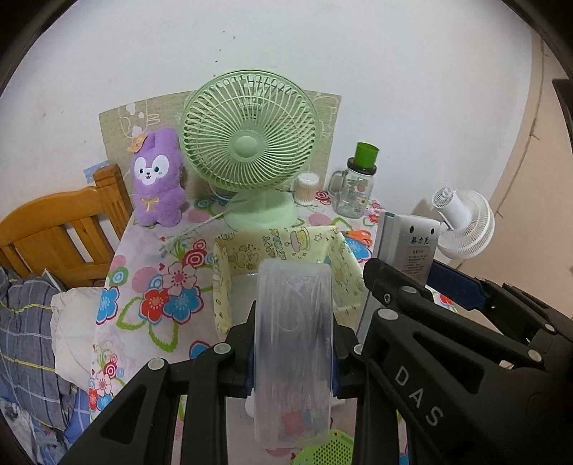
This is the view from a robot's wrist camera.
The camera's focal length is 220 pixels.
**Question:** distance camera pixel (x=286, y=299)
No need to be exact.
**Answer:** Roughly 8 cm from the viewpoint.

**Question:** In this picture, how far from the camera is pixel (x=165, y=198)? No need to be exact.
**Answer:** It's 41 cm away.

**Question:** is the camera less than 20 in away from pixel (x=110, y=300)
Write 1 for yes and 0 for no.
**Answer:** 1

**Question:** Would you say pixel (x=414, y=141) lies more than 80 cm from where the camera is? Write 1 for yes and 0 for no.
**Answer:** 0

